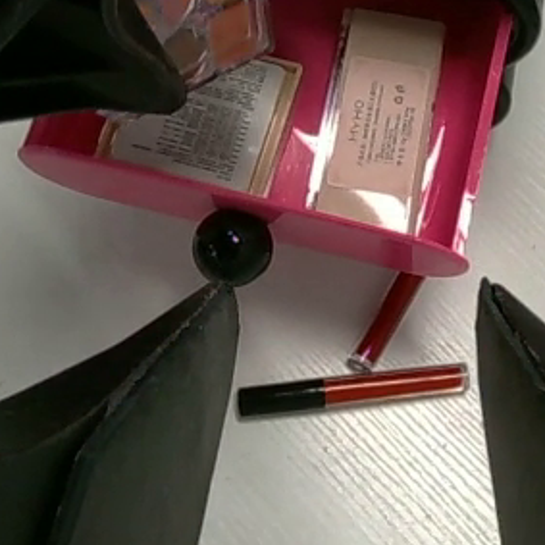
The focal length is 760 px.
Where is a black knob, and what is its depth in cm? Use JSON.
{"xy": [230, 245], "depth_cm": 27.9}
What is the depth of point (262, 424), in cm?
33.7
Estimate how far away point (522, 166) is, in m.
0.40
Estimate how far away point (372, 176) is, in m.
0.31
